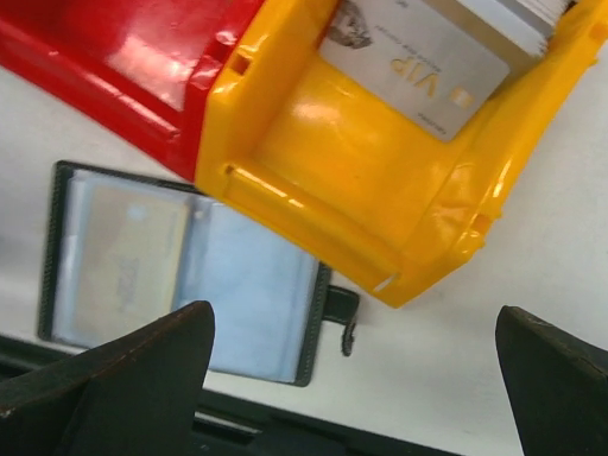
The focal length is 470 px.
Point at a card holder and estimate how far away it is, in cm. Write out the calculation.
Location: (140, 247)
Endpoints: (46, 249), (357, 304)
Size in pixels = √((357 − 46)² + (304 − 249)²) = 316 px
Physical size ≈ 17.6 cm
Depth = focal length × physical size ÷ size in pixels = 470 × 17.6 ÷ 316 = 26.2 cm
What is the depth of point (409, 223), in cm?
26.4
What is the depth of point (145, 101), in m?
0.216
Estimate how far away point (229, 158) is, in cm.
21.0
